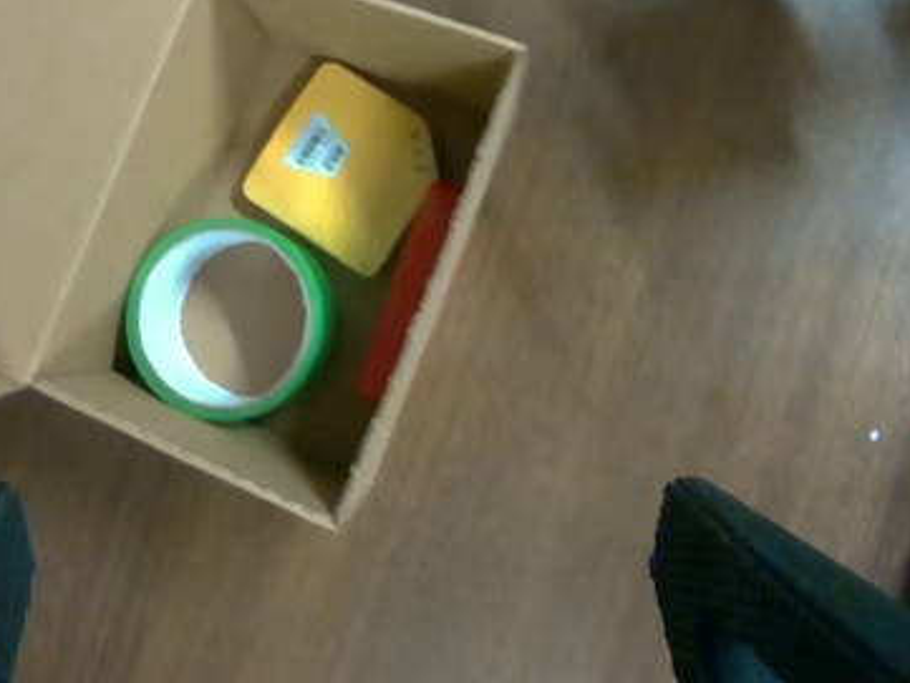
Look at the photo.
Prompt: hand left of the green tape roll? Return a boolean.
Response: False

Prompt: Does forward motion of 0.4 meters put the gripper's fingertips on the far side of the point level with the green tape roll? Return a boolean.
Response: True

